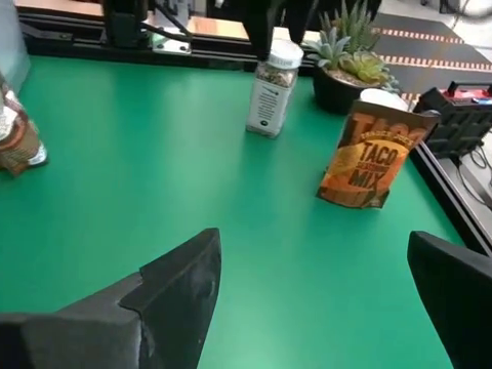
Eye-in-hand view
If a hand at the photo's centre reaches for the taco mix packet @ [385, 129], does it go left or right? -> Right
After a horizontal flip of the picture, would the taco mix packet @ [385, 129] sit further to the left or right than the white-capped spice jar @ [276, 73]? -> Left
